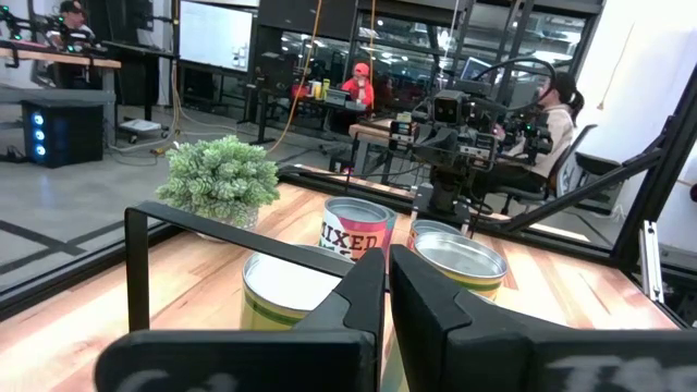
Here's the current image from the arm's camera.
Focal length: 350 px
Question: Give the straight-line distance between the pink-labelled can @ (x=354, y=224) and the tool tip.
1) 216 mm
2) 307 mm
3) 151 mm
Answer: 3

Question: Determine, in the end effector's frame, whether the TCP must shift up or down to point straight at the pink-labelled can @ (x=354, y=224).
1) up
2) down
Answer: 2

